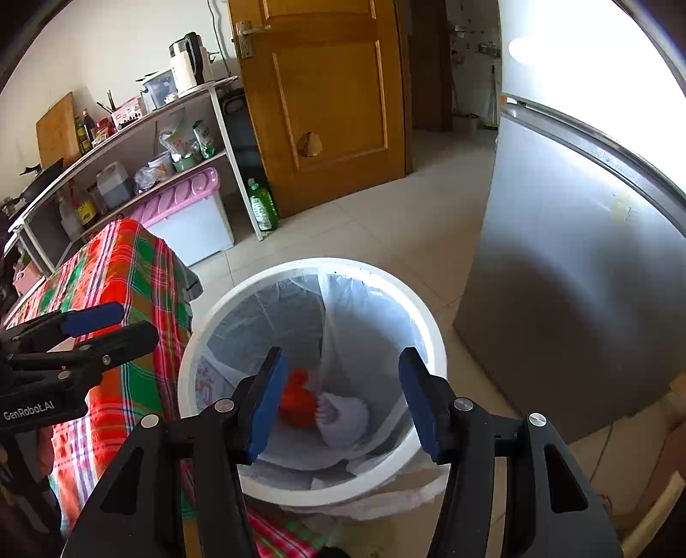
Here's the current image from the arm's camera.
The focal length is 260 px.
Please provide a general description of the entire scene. The photo shows an indoor room with a pale tiled floor, a wooden door, a large metallic refrigerator and a shelf holding various household items. In the foreground, black gripper fingers are positioned near a round, lined bin, with a plaid cloth to the left.
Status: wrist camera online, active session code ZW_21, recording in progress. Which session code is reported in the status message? The reported session code is ZW_21.
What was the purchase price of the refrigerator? The photo cannot show that.
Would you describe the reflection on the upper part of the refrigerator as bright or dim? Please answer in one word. Bright
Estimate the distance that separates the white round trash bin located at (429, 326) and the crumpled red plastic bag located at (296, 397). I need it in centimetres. 19.5 cm
